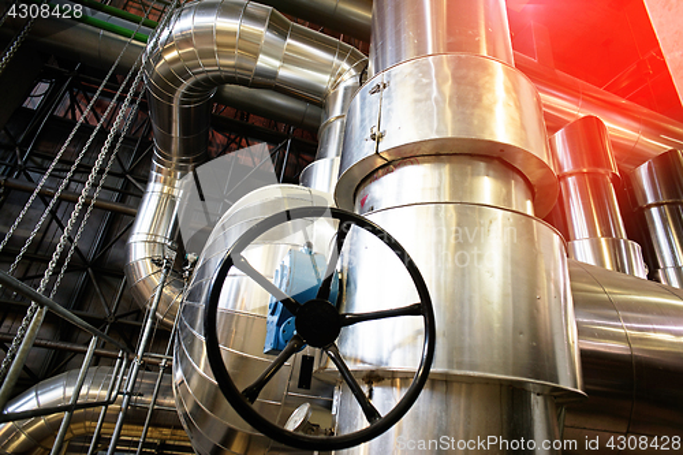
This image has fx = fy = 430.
Along the camera's viewing axis, the black valve handwheel is 827 millimeters out.
Along the camera's viewing axis, the large vertical pipe at (593,198) is 2138 millimeters out.
Along the camera's viewing axis, the blue valve body is 935 millimeters out.
Along the camera's viewing axis, the spot at (459,125) is 1025 millimeters out.
Along the camera's viewing axis, the spot at (481,70) is 1079 millimeters out.
